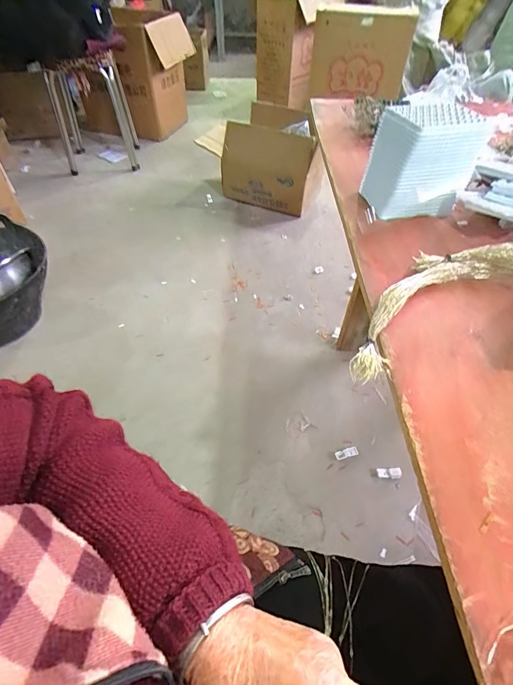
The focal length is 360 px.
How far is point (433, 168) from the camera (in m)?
0.500
